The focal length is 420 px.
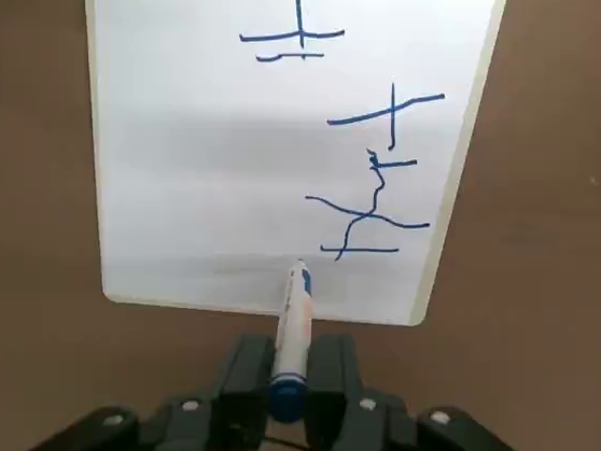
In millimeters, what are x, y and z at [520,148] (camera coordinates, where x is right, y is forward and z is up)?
(136, 251, 48)

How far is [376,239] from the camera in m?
0.27

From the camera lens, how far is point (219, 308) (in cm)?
28.9

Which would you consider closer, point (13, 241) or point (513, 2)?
point (513, 2)

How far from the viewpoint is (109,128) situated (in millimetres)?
245

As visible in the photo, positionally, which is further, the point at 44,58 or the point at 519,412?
the point at 519,412

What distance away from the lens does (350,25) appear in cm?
22.4

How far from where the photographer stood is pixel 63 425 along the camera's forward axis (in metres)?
0.33

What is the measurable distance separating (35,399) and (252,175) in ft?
0.80

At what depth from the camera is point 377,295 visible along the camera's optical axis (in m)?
0.29

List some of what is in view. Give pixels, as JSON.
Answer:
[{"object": "blue pen", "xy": [292, 329]}]

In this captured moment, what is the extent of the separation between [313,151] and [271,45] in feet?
0.21

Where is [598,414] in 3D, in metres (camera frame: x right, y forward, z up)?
(0.249, 0.333, -0.159)

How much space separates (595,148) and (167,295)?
0.29 meters

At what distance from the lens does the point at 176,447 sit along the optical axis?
3.39 inches

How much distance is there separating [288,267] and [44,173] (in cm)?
15.8

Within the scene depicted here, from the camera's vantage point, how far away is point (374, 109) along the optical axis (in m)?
0.24

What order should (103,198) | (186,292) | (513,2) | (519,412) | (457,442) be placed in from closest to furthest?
(457,442) < (513,2) < (103,198) < (186,292) < (519,412)
